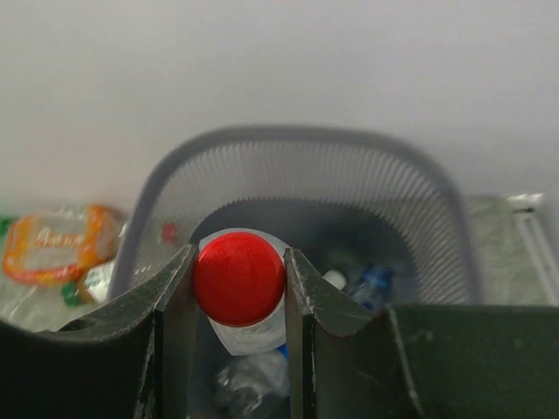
In camera coordinates, the bin at pixel (417, 179) has a depth of 31.3 cm.
Of the spot at (84, 174) and the spot at (274, 394), the camera is closer to the spot at (274, 394).
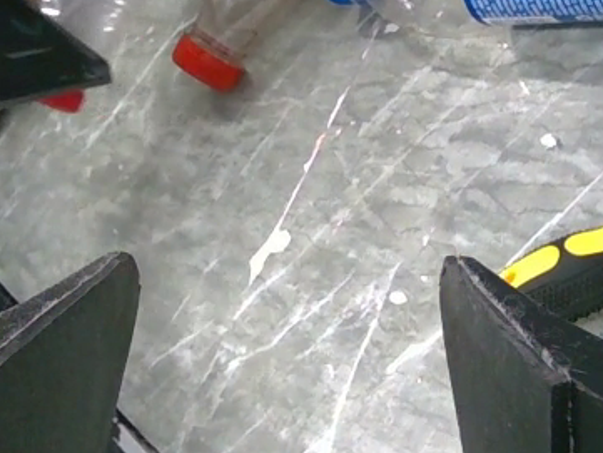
In camera coordinates, the spot at (34, 341) has a depth of 9.9 cm.
Of the spot at (147, 288) and the spot at (328, 373), the camera is closer to the spot at (328, 373).
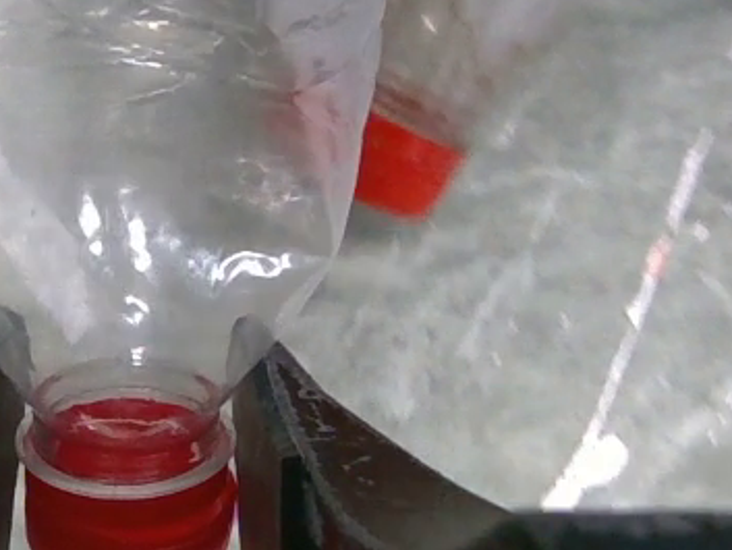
In camera coordinates, the red cap at pixel (407, 165) has a depth of 17.8 cm.
Of the spot at (272, 372) and the spot at (299, 488), the camera is closer to the spot at (299, 488).
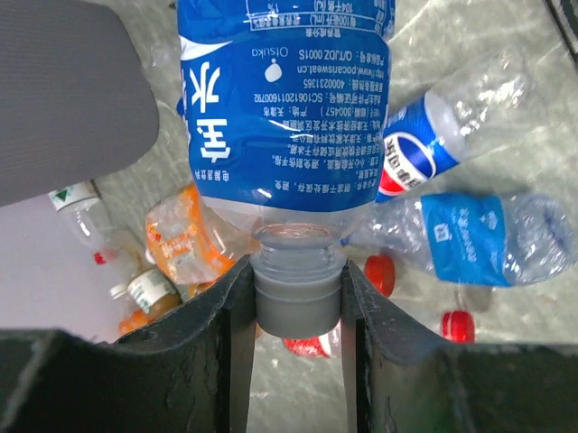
In camera coordinates, the blue label at pixel (289, 99) has a depth of 9.2 cm.
Of the spot at (486, 302) and the spot at (209, 327), the camera is closer to the spot at (209, 327).
